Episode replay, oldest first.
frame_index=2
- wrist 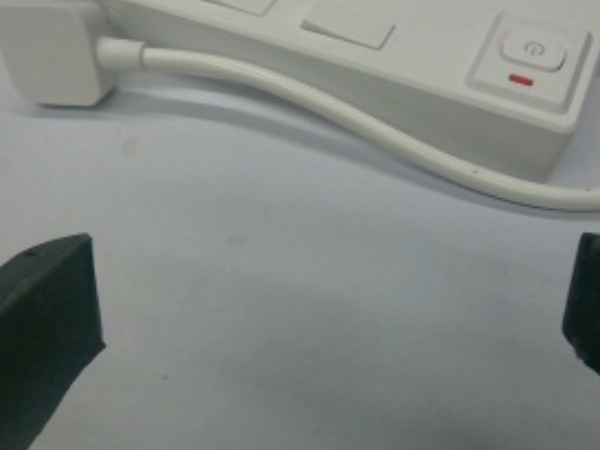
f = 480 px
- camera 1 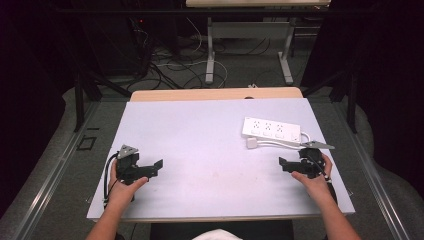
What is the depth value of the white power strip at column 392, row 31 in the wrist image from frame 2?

15.7 cm

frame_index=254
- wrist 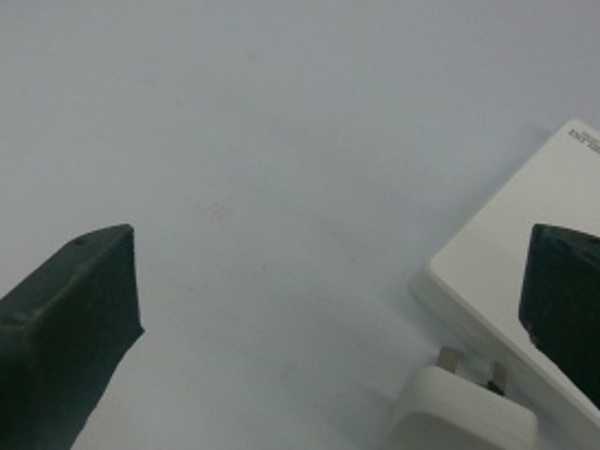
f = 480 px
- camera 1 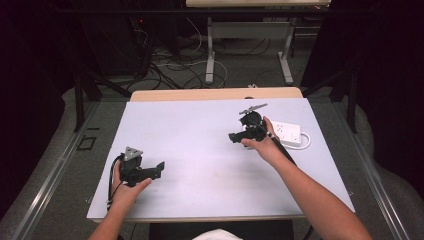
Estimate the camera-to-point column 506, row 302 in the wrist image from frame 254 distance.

15.1 cm

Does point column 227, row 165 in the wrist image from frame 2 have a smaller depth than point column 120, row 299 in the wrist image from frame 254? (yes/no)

no

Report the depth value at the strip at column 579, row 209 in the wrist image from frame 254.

16.3 cm

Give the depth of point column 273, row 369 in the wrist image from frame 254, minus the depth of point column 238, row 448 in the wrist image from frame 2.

5.0 cm

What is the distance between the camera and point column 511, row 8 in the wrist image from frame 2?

15.9 cm

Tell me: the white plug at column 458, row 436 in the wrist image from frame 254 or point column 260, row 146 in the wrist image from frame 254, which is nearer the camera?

the white plug at column 458, row 436 in the wrist image from frame 254

